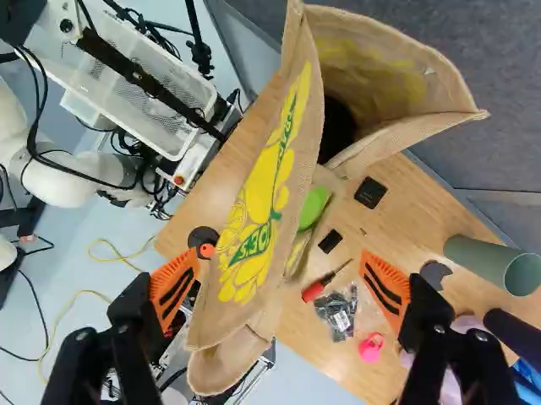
point (66, 157) compared to point (334, 340), nearer	point (66, 157)
point (294, 195) distance from viewpoint (cm)	23
camera depth of point (46, 215) (cm)	127
range to point (286, 348) (cm)	132
distance from camera to point (210, 314) (cm)	29
lens-to-point (456, 19) distance (cm)	22
